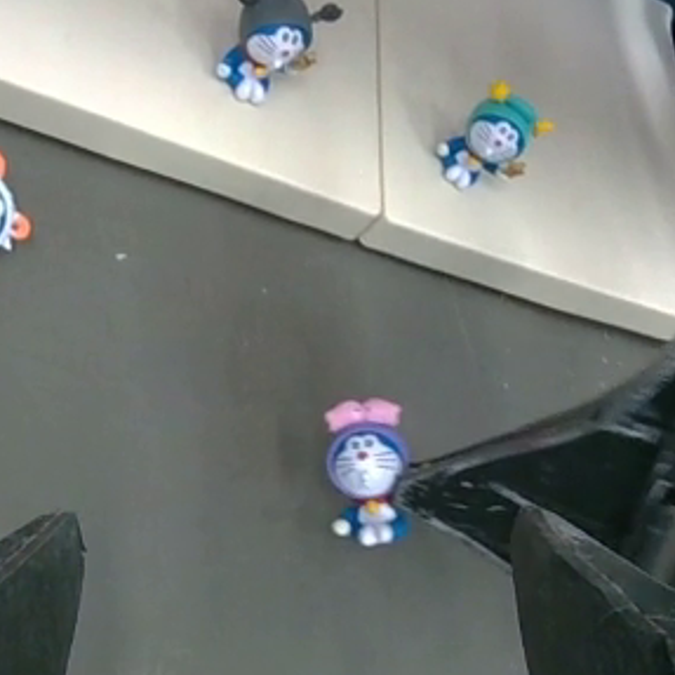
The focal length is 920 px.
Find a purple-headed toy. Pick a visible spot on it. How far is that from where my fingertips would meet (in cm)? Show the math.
Where the fingertips would meet: pixel (293, 533), depth ≈ 14.9 cm
Purple-headed toy: pixel (365, 455), depth ≈ 32.0 cm
Ahead = object depth − fingertip depth = 32.0 − 14.9 = 17.1 cm
Right of the fingertips ≈ 2.6 cm
Down from the fingertips ≈ -0.5 cm
Total distance = √(ahead² + right² + down²) = √(17.1² + 2.6² + (-0.5)²) = 17.3 cm
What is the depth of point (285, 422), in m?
0.372
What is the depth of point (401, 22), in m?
0.447
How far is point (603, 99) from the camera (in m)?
0.514
